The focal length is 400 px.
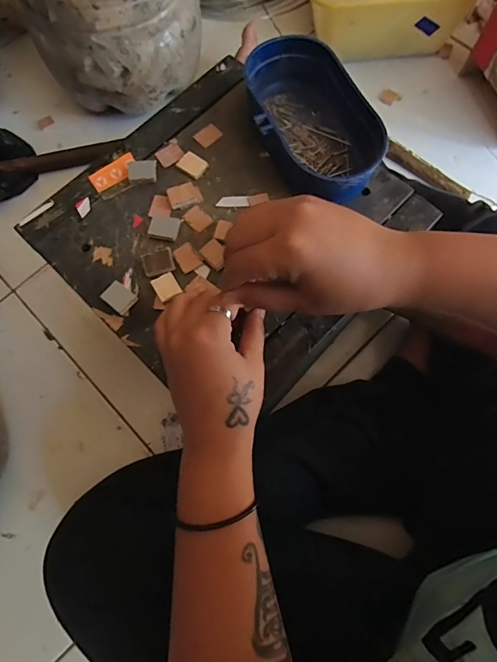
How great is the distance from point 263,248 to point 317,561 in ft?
1.094

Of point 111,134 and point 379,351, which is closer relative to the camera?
point 379,351

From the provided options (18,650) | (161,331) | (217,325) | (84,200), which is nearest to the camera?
(217,325)

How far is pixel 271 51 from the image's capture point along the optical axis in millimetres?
364

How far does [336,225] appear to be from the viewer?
225mm

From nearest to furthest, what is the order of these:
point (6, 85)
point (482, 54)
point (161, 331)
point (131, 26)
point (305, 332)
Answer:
point (161, 331) → point (305, 332) → point (131, 26) → point (482, 54) → point (6, 85)

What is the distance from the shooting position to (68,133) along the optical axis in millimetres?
646

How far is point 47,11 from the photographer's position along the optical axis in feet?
1.607

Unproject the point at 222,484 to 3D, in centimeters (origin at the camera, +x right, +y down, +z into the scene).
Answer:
(-1.7, 10.0, 25.9)

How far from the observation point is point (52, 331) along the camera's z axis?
21.76 inches

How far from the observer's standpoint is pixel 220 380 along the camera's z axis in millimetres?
260

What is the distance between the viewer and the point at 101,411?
20.45 inches

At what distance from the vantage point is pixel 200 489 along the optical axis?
0.261m

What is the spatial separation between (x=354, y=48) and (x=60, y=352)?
638 millimetres

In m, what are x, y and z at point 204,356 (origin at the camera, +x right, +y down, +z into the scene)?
(-0.029, 0.017, 0.259)

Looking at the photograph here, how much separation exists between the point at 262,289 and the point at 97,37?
1.555ft

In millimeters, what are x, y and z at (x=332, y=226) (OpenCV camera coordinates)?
(47, -58, 223)

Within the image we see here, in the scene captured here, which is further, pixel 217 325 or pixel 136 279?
pixel 136 279

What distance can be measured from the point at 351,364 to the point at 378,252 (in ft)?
0.992

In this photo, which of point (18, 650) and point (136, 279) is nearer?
point (136, 279)

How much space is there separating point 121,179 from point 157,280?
0.112 metres

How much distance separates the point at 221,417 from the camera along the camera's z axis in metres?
0.261

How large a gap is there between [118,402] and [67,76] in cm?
47.1
